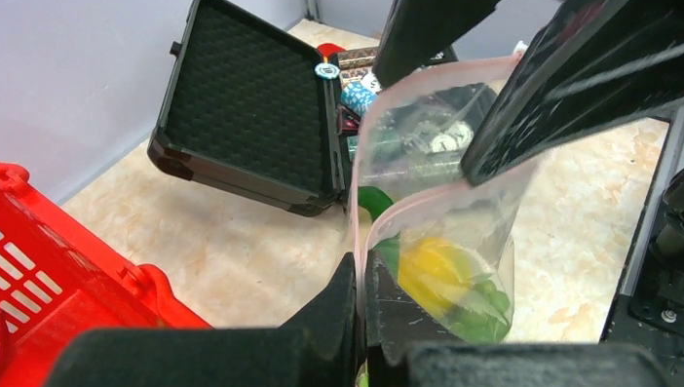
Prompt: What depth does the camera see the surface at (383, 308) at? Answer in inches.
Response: 3.6 in

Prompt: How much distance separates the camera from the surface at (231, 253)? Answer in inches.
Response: 21.5 in

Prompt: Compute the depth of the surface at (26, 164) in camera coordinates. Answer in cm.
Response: 61.4 cm

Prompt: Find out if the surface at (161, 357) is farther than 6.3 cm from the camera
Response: no

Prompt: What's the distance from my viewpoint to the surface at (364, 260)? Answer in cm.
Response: 13.1 cm

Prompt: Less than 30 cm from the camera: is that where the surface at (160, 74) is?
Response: no

